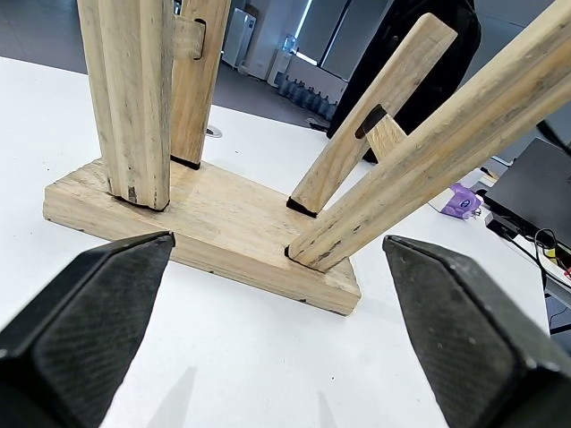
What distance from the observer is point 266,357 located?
0.560 ft

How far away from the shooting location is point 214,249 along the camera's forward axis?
19.8 cm

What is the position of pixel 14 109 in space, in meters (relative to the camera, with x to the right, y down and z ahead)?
(-0.266, -0.102, 0.267)

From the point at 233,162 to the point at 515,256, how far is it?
72.0 cm

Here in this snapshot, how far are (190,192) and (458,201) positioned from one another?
660 millimetres

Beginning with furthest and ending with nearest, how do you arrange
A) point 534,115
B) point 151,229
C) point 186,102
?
point 186,102
point 151,229
point 534,115

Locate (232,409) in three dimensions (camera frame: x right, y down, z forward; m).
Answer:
(-0.028, 0.104, 0.139)

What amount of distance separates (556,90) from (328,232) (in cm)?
13.6

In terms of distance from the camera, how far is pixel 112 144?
17.4 cm

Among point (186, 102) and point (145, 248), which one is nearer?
point (145, 248)

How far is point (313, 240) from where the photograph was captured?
0.21 metres

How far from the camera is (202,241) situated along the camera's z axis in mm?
195

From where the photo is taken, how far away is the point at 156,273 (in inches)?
3.47

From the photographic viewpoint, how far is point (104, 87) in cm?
15.6

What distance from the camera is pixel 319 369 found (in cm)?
18.1

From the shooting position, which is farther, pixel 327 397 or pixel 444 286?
pixel 327 397

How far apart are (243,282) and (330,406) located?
10.2 cm

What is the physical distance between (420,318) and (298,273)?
0.14 m

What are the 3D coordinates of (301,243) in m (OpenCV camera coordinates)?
(0.012, 0.024, 0.214)

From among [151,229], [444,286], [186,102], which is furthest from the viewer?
[186,102]

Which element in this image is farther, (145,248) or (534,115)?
(534,115)

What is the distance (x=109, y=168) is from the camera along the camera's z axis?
0.18 metres

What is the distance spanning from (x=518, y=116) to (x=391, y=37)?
2.382 ft
